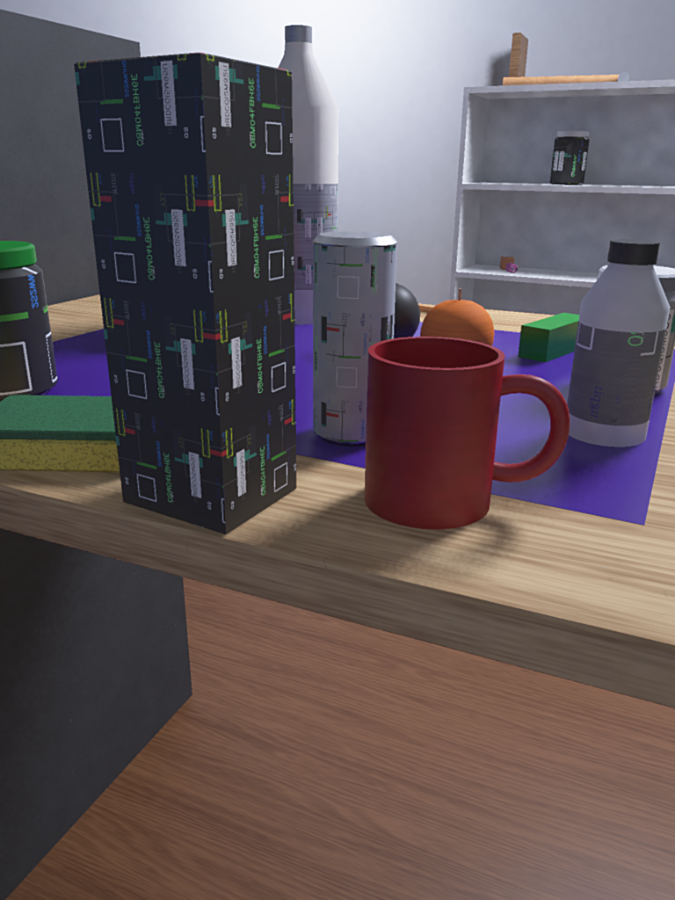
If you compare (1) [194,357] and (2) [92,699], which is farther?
(2) [92,699]

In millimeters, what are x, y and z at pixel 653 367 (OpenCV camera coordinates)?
(206, -54, 465)

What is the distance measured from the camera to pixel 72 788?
45.26 inches

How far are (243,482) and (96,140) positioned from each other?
17.3cm

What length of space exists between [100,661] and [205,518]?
3.006 ft

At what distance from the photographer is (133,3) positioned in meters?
2.803

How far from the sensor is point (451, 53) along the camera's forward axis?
10.650 ft

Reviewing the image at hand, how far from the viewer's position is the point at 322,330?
0.450 metres

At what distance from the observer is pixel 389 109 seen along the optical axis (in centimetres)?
325.1

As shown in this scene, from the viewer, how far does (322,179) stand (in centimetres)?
78.6

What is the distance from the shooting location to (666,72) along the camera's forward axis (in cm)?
360.7

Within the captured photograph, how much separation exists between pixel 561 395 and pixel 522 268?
1892 millimetres

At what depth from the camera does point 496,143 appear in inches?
81.28

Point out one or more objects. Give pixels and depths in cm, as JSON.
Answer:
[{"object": "box", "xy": [195, 278], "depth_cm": 31.7}, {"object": "sponge", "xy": [57, 433], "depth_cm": 42.1}]

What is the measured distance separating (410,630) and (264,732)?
1.143 metres

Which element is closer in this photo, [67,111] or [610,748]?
[67,111]

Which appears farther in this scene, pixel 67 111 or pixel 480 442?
pixel 67 111

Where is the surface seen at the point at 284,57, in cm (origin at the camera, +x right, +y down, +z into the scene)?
(-5.7, -42.1, 76.3)
